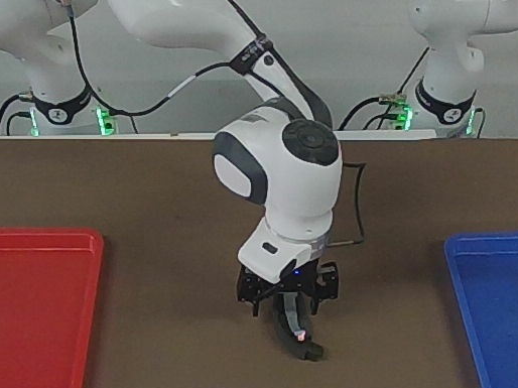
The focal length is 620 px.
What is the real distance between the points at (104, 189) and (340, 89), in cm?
104.3
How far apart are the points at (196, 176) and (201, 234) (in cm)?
13.9
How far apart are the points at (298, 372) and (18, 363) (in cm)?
43.1
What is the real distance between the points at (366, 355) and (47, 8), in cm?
82.1
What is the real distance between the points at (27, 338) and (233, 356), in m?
0.325
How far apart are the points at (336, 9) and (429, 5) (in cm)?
64.9
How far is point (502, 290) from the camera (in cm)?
104.0
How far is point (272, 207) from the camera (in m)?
0.780
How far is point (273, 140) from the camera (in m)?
0.722
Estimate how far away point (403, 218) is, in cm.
113.3
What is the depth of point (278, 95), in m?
0.829
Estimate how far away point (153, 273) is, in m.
1.050
